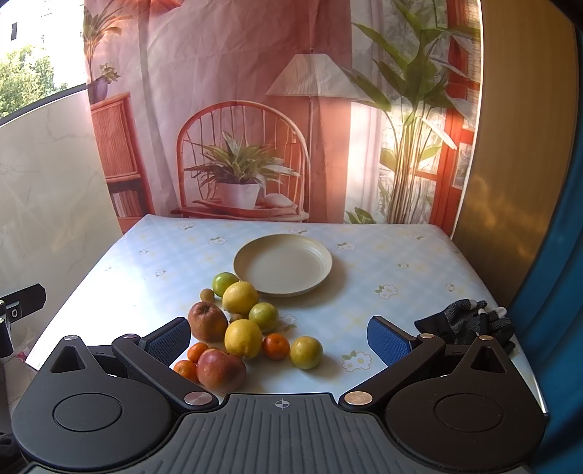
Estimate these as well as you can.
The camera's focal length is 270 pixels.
Operator: How much extra distance from the camera does the spot at (268, 202) have compared with the black glove at pixel (465, 321)? Roughly is fine.
Robot: Approximately 44 cm.
Operator: how much behind the yellow-green citrus at pixel (306, 352) is the printed backdrop at pixel (255, 109)
Roughly is fine.
Robot: Approximately 30 cm.
Operator: Which is the closer of the two, the pale floral cloth at pixel (383, 266) or the spot at (485, 216)?
Robot: The pale floral cloth at pixel (383, 266).
Operator: Which of the spot at (297, 288) or the spot at (291, 184) is the shorter distance from the camera?
Robot: The spot at (297, 288).
Operator: Check whether the distance from the camera to the cream plate at pixel (283, 263) is below 90 cm.
Robot: Yes.
Operator: How far is the spot at (206, 41) from me, looking through this camera? Roughly is fine.
Robot: Approximately 54 cm.
Operator: depth of the spot at (256, 214)
Roughly is fine.
Robot: Approximately 84 cm.
